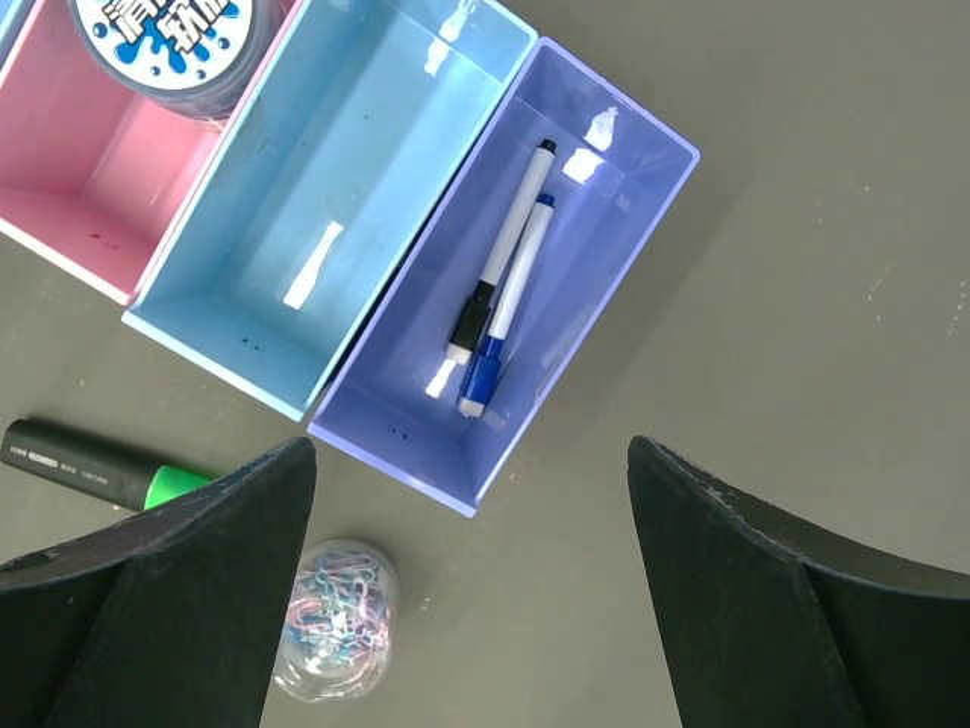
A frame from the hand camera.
1. Sideways distance, fingertips to the blue bin near 375,97, in cm?
left by 4.6 centimeters
2. Estimate how much forward motion is left before the fingertips draw level with the purple bin near 388,413. Report lengths in cm.
8.8 centimeters
3. Determine the left-right offset of the pink bin near 102,166 from the fingertips. Report lengths in cm.
left by 17.1 centimeters
4. How deep is the blue bin near 375,97 relative to the fingertips, in the gripper's pointing direction, in cm?
19.0 centimeters
5. distance from camera to the pink bin near 102,166, in cm?
27.0 centimeters
